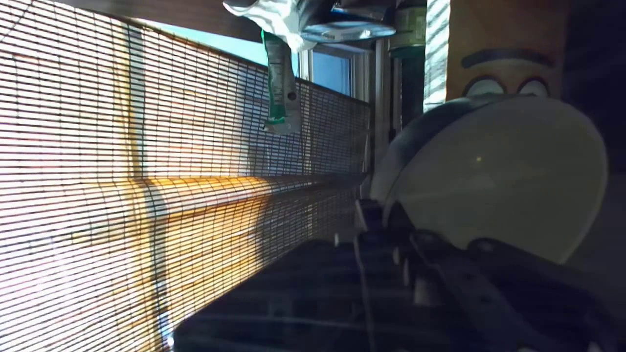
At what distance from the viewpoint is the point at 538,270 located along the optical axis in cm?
10.6

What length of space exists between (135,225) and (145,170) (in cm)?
19.6

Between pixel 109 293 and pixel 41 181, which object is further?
pixel 109 293

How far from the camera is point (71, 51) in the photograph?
3.594 ft

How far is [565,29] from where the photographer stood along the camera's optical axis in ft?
1.524

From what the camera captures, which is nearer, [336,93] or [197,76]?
[197,76]

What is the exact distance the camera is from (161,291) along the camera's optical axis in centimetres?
128.5

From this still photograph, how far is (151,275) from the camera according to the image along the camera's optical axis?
49.55 inches

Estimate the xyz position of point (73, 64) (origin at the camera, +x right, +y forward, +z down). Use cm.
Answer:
(-74.3, 110.1, -35.0)

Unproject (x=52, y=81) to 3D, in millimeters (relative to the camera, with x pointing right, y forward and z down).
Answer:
(-792, 1080, -292)

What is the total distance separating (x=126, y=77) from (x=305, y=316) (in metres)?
1.329

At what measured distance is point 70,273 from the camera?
1.079m

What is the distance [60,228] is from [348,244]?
3.993 ft

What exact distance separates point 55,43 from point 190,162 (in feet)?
1.807

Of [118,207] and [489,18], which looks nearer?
[489,18]

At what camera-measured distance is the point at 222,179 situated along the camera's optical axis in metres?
1.483

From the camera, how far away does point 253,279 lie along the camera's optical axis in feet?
0.337

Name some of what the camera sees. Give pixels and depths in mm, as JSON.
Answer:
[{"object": "green-and-white tube", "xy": [280, 78], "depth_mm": 698}]
